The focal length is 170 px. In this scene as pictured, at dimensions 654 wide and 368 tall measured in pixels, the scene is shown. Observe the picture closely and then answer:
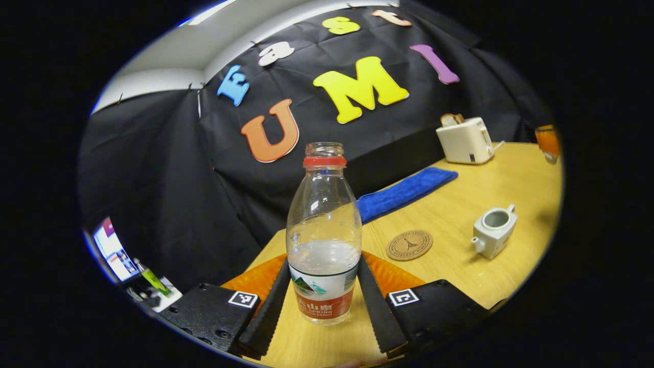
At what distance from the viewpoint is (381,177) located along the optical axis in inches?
23.69

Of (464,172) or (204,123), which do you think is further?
(204,123)

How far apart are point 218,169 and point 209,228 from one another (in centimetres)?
33.3

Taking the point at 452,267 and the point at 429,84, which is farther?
the point at 429,84

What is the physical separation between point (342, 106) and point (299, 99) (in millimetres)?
197

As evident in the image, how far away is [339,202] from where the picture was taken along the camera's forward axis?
0.101m

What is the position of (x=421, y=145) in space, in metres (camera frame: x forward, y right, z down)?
(0.542, 0.375, -0.188)

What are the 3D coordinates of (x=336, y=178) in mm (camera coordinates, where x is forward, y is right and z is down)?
(105, 7, -7)

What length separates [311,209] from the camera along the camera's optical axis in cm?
9.9

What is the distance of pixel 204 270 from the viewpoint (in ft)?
1.671

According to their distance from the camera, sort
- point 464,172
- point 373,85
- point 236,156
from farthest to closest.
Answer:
1. point 236,156
2. point 373,85
3. point 464,172

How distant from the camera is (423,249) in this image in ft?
0.694

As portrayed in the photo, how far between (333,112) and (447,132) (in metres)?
0.440

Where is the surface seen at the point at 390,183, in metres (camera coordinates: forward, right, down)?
(0.610, 0.253, -0.020)

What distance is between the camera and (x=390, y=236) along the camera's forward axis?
307 mm

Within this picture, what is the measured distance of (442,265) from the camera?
0.159 metres

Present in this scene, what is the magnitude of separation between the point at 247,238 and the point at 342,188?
76.3 centimetres

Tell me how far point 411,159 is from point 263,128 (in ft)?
2.113

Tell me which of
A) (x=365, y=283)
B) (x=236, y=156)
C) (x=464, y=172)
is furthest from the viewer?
(x=236, y=156)

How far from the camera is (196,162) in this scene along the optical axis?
627 millimetres

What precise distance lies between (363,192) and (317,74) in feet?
2.005

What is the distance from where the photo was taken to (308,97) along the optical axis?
588 mm
